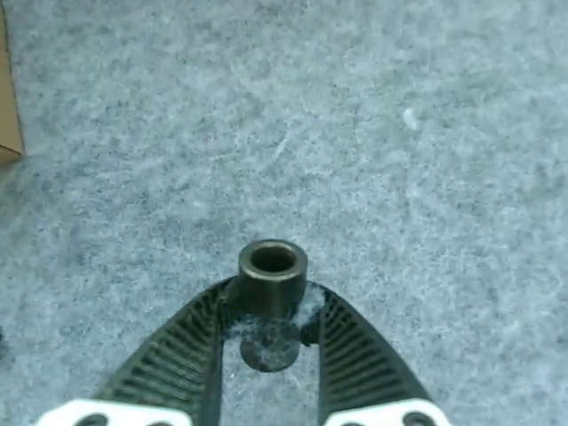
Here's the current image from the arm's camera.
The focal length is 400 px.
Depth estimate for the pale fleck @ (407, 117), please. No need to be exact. 161 mm
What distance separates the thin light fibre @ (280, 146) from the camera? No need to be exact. 168 mm
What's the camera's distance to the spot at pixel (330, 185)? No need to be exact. 162 mm
